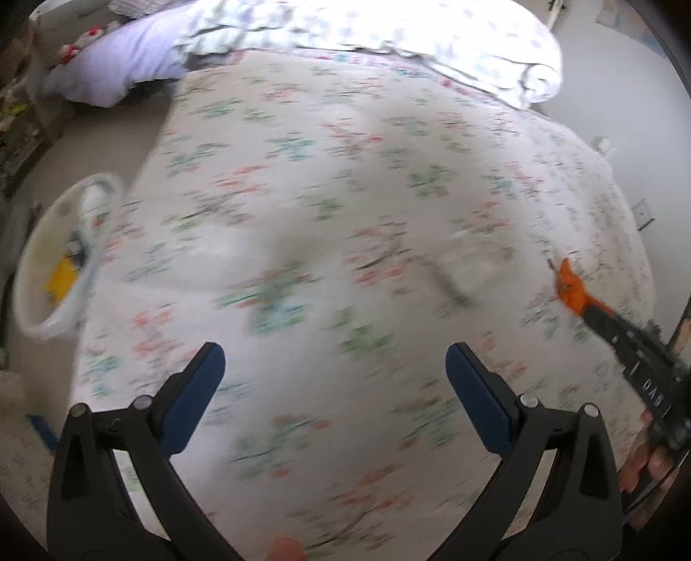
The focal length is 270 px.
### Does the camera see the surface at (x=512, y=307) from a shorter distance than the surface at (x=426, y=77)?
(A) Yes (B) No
(A)

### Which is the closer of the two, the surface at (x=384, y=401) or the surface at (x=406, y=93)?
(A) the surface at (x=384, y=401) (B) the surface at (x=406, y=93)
(A)

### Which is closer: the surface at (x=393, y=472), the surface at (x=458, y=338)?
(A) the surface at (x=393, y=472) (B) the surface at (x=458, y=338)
(A)

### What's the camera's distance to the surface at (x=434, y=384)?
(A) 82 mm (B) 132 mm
(B)

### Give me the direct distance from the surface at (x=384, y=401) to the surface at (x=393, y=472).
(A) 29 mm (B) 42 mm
(B)

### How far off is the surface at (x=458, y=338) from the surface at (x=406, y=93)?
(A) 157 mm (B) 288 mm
(B)

